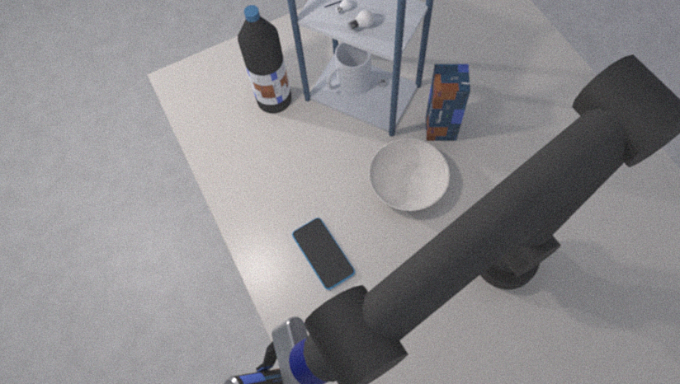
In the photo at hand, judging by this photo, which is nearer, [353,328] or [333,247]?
[353,328]

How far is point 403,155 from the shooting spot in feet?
4.36

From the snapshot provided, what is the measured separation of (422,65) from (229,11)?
5.128 feet

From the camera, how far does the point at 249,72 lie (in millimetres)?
1278

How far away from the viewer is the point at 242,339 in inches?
78.82

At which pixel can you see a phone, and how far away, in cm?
(323,253), 124.2 cm

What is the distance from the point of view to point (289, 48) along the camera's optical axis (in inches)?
58.60

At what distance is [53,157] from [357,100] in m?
1.54

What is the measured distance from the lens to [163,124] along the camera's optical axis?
2388mm

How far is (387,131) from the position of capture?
1368 millimetres

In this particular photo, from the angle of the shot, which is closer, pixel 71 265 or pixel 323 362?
pixel 323 362

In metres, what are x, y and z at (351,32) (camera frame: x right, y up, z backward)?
(0.024, 0.319, -1.143)

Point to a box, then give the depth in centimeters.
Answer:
(447, 101), 120.3 centimeters

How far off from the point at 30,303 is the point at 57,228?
0.30m

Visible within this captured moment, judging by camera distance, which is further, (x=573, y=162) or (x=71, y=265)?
(x=71, y=265)

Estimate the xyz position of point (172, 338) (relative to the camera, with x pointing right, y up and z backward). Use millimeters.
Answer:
(-592, -517, -2015)

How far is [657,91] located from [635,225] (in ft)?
2.05

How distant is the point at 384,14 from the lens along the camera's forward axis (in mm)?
1159

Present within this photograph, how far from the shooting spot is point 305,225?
1271 millimetres

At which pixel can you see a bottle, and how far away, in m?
(264, 62), 1.224 m

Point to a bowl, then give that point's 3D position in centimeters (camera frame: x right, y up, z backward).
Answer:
(408, 174), at (15.9, 4.1, -131.7)
